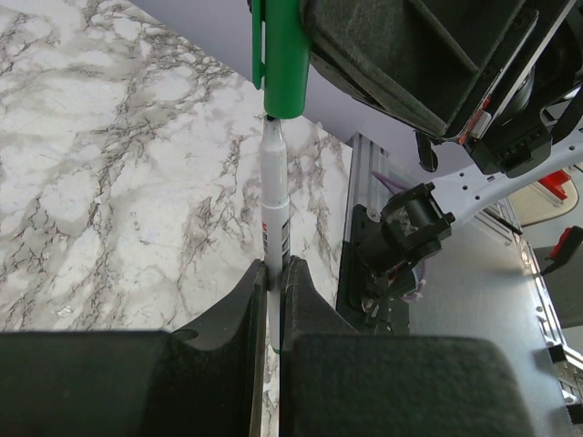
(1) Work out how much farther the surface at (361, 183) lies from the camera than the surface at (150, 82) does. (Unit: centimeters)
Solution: Approximately 15 centimeters.
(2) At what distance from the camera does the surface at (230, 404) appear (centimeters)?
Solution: I'd say 6 centimeters.
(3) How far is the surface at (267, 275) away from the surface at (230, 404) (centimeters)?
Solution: roughly 7 centimeters
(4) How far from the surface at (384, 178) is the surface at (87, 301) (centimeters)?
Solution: It's about 54 centimeters.
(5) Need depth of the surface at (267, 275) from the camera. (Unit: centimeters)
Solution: It's about 13 centimeters away.
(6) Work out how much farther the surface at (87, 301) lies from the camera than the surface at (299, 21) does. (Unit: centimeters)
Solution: 24 centimeters farther.
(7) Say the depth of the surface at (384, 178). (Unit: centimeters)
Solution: Looks like 69 centimeters.
